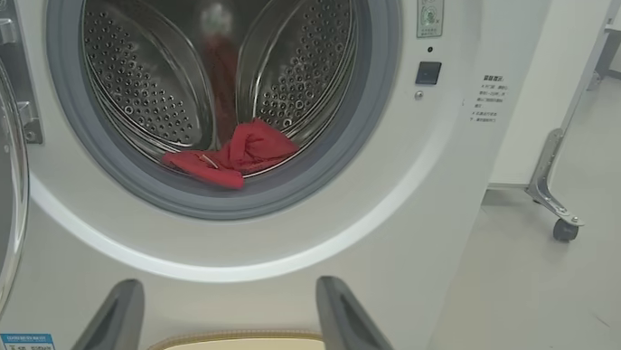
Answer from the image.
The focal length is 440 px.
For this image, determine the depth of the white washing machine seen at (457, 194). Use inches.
19.1 inches
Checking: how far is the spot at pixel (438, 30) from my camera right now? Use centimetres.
42.1 centimetres
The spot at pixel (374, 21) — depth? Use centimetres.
40.2 centimetres
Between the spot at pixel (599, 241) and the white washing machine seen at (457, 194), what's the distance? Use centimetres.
83.0 centimetres
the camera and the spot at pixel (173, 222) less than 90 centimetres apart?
yes
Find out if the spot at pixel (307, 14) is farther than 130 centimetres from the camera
no
